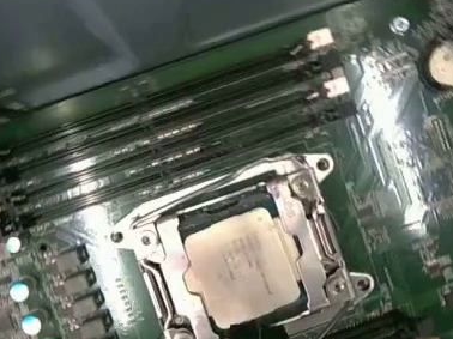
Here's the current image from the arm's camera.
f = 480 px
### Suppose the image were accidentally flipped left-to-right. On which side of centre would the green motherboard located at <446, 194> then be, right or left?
left

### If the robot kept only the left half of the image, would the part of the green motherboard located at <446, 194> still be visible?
no

